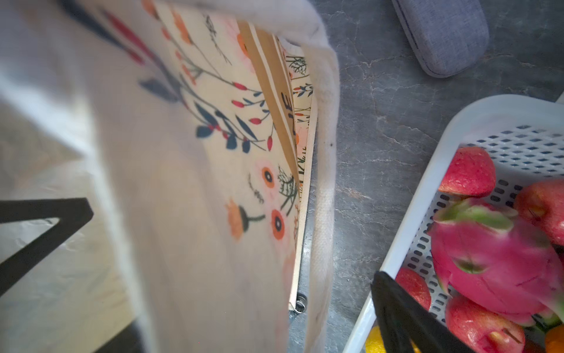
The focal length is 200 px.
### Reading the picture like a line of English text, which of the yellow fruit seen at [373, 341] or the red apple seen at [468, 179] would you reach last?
the red apple

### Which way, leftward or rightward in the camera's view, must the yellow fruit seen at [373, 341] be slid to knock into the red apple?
rightward

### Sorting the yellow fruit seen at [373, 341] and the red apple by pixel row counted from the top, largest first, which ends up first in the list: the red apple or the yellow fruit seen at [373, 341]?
the yellow fruit

